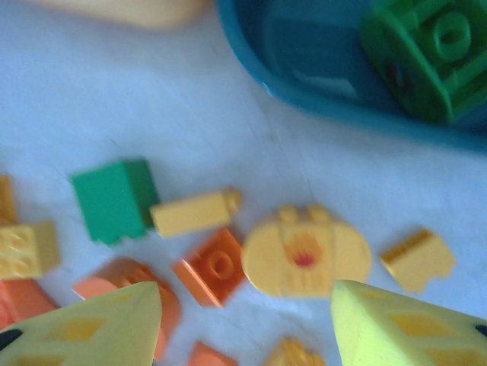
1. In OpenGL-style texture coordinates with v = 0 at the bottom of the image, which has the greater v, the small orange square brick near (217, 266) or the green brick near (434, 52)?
The green brick
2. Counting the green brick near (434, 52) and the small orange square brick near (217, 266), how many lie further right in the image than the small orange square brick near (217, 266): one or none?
One
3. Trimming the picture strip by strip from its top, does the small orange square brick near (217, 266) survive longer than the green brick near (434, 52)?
Yes
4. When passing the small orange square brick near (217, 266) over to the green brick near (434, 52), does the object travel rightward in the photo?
Yes
